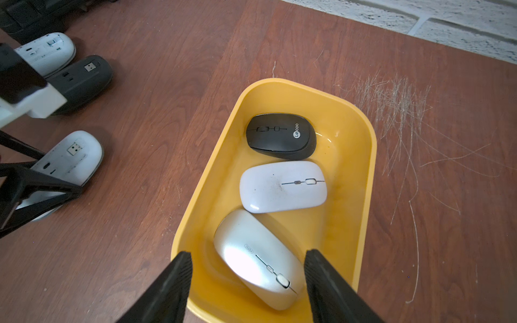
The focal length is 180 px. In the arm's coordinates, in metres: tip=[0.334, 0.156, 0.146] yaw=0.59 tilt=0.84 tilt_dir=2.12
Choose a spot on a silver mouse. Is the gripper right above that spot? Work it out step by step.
Silver mouse: pixel (258, 257)
Going straight down, the gripper lands at: (246, 248)
Offset right in the image ≈ 0.013 m
Offset up in the image ≈ -0.009 m
Image right, in the arm's axes = (cos(yaw), sin(yaw)) = (cos(0.59), sin(0.59)) = (0.831, 0.556)
Image up, in the arm's axes = (-sin(yaw), cos(yaw)) = (-0.556, 0.831)
Move = offset right * image right + offset up * image up = 0.013 * (0.831, 0.556) + (-0.009) * (-0.556, 0.831) = (0.016, 0.000) m
Target = tip + move = (0.334, 0.156) + (0.016, 0.000) = (0.350, 0.156) m
Length of the move = sqrt(0.016^2 + 0.000^2) = 0.016 m
Lined up (within 0.02 m)? 0.016 < 0.02, so yes
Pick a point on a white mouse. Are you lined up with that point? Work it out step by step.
White mouse: pixel (282, 185)
Going straight down, the gripper lands at: (246, 248)
Offset right in the image ≈ 0.044 m
Offset up in the image ≈ 0.066 m
Image right, in the arm's axes = (cos(yaw), sin(yaw)) = (cos(0.59), sin(0.59)) = (0.831, 0.556)
Image up, in the arm's axes = (-sin(yaw), cos(yaw)) = (-0.556, 0.831)
Move = offset right * image right + offset up * image up = 0.044 * (0.831, 0.556) + 0.066 * (-0.556, 0.831) = (0.000, 0.079) m
Target = tip + move = (0.334, 0.156) + (0.000, 0.079) = (0.334, 0.235) m
Length of the move = sqrt(0.000^2 + 0.079^2) = 0.079 m
Lined up (within 0.02 m)? 0.079 >= 0.02, so no
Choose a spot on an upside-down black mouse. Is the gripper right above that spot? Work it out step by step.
Upside-down black mouse: pixel (80, 80)
Going straight down, the gripper lands at: (246, 248)
Offset right in the image ≈ -0.246 m
Offset up in the image ≈ 0.207 m
Image right, in the arm's axes = (cos(yaw), sin(yaw)) = (cos(0.59), sin(0.59)) = (0.831, 0.556)
Image up, in the arm's axes = (-sin(yaw), cos(yaw)) = (-0.556, 0.831)
Move = offset right * image right + offset up * image up = -0.246 * (0.831, 0.556) + 0.207 * (-0.556, 0.831) = (-0.320, 0.035) m
Target = tip + move = (0.334, 0.156) + (-0.320, 0.035) = (0.014, 0.191) m
Length of the move = sqrt((-0.320)^2 + 0.035^2) = 0.322 m
Lined up (within 0.02 m)? 0.322 >= 0.02, so no
